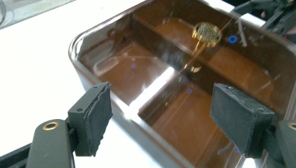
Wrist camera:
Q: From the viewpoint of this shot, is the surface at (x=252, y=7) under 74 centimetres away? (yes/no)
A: Yes.
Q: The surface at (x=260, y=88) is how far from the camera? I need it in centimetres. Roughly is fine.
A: The depth of the surface at (x=260, y=88) is 25 centimetres.
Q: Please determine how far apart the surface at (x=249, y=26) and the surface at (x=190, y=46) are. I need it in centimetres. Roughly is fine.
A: Between the surface at (x=249, y=26) and the surface at (x=190, y=46), the distance is 10 centimetres.
